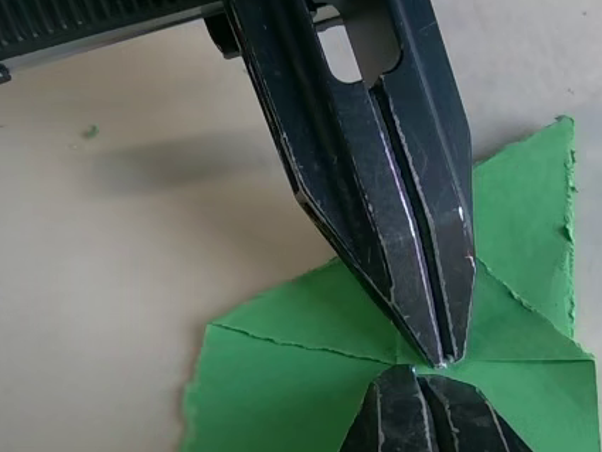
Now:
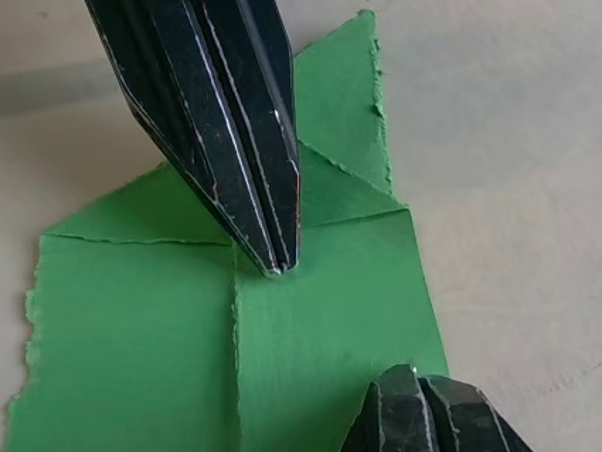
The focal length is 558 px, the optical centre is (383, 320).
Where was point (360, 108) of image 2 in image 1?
[549, 228]
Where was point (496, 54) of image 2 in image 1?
out of view
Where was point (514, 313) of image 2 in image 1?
out of view
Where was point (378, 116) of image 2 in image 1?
[568, 240]
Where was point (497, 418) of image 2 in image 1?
on the gripper
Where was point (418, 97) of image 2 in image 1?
out of view
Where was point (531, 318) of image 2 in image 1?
out of view
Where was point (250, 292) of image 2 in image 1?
hidden
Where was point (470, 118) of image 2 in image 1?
out of view
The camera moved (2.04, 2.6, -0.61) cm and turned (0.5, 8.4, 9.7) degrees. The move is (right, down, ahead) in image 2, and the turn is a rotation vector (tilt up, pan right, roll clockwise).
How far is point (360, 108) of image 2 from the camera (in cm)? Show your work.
Match in image 1: (549, 228)
Lens distortion: small
With the camera's turn undone = (549, 228) rotated by (-0.5, -8.4, -9.7) degrees = (447, 217)
Parallax in y = 217 - 108 = 109 px
Pixels from centre = 217 - 320 = -103 px
Depth = (focal length * move down - pixels from centre * move ahead) / parallax = (558 * 2.6 - (-103) * (-0.61)) / 109 = (1450.8 - 62.83) / 109 = 1387.97 / 109 = 12.7 cm
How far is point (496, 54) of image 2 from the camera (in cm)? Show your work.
Match in image 1: out of view, so can't triangulate
Depth: about 14.5 cm
